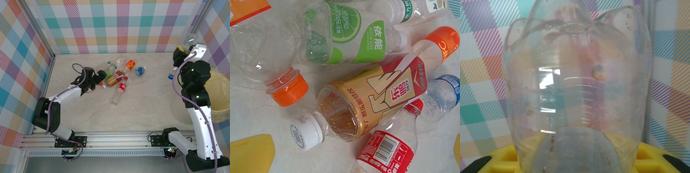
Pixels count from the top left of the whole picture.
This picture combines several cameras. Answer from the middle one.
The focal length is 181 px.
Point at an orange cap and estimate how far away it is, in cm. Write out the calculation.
Position in the image: (287, 88)
Edges: (277, 102), (305, 82)
Size in pixels = √((305 - 277)² + (102 - 82)²) = 34 px
Physical size ≈ 2.8 cm
Depth = focal length × physical size / size in pixels = 181 × 2.8 / 34 = 14.9 cm
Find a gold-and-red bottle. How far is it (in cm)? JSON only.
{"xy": [374, 97], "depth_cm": 18.1}
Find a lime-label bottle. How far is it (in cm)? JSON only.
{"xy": [351, 35], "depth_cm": 17.1}
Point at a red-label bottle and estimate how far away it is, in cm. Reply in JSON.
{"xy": [388, 153], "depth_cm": 21.6}
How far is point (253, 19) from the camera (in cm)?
11.4
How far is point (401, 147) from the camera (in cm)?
22.3
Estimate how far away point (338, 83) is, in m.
0.18
